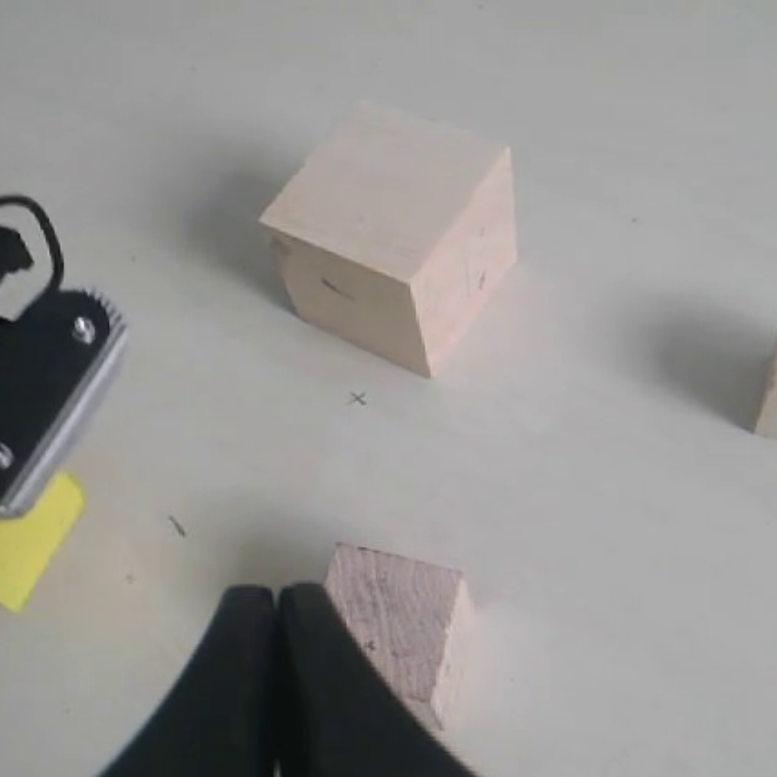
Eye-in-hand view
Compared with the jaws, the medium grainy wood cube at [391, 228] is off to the right.
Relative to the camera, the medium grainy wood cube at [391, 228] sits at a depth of 0.376 m.
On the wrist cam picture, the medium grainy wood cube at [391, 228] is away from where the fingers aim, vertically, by 0.010 m up.
